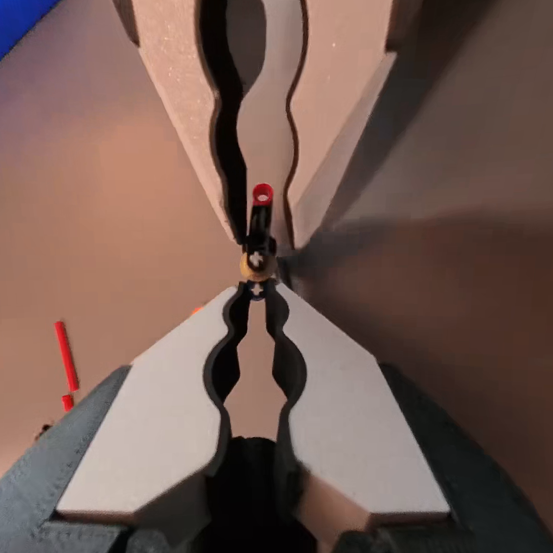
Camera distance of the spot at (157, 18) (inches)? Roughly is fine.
4

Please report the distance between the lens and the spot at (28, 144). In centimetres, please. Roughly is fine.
30

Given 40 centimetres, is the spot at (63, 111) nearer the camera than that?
yes

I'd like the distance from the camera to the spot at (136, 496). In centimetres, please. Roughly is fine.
6

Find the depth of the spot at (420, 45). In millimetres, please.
152

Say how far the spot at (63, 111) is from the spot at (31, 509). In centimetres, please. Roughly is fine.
28

